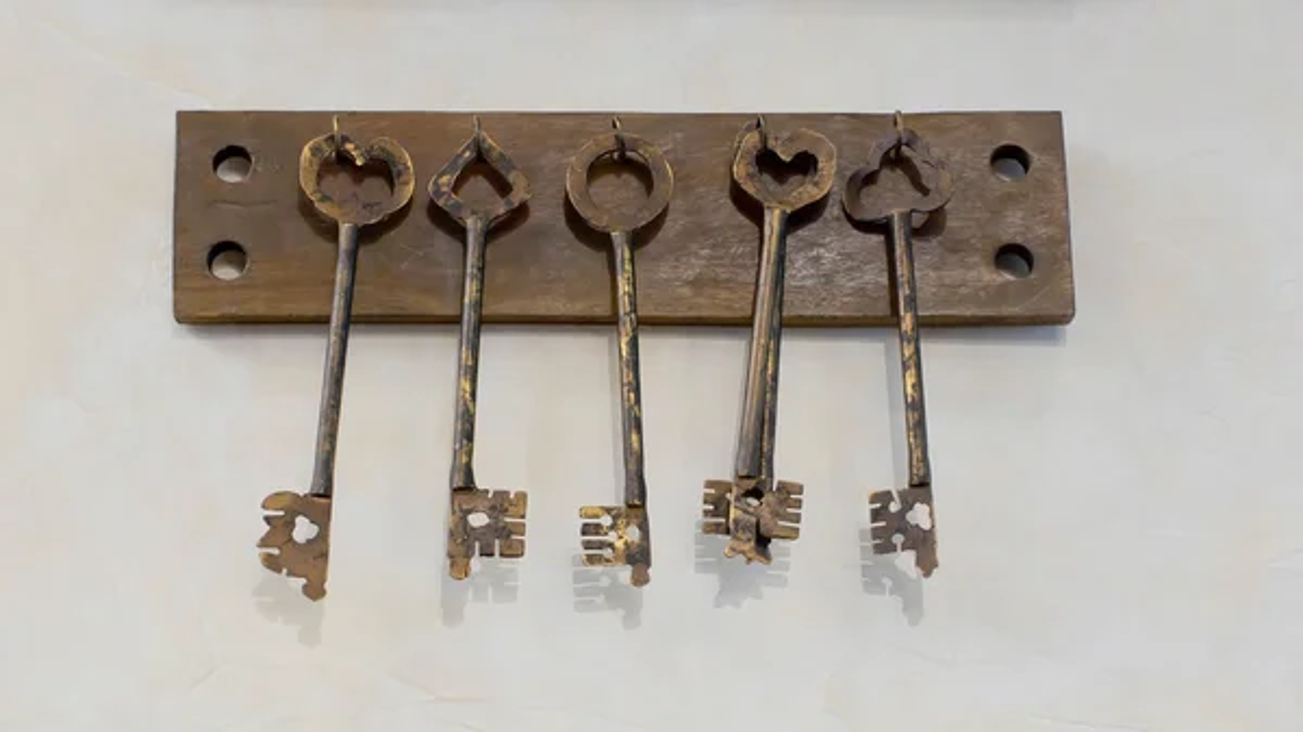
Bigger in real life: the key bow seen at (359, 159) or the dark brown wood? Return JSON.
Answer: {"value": "dark brown wood"}
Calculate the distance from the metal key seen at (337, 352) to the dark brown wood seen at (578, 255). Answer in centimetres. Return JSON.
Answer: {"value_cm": 11.2}
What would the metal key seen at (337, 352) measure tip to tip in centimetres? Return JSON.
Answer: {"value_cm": 18.8}
